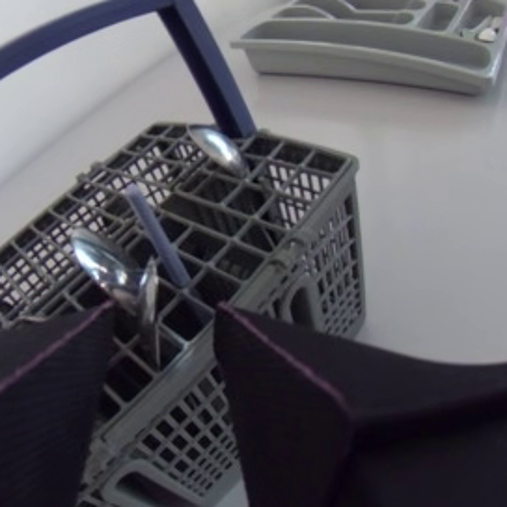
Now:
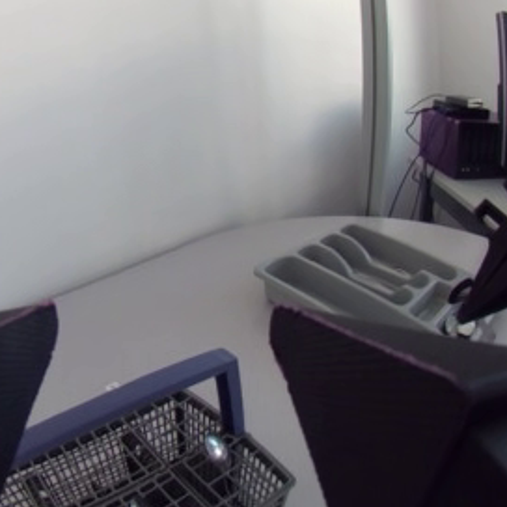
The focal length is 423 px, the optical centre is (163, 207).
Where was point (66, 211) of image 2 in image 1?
hidden
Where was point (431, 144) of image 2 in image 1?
out of view
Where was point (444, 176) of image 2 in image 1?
out of view
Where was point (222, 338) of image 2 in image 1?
hidden
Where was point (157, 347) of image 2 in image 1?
hidden
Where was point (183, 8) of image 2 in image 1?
out of view
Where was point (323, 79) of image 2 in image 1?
out of view
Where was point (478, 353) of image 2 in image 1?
on the gripper
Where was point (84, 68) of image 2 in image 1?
out of view
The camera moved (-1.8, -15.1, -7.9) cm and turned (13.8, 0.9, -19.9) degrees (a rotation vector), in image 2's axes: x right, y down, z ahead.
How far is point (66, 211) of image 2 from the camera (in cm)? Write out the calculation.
Match in image 1: hidden, so can't triangulate
Depth by eye ≈ 74.2 cm
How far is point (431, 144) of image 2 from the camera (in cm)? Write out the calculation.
Match in image 1: out of view, so can't triangulate
Depth by eye ≈ 124.0 cm
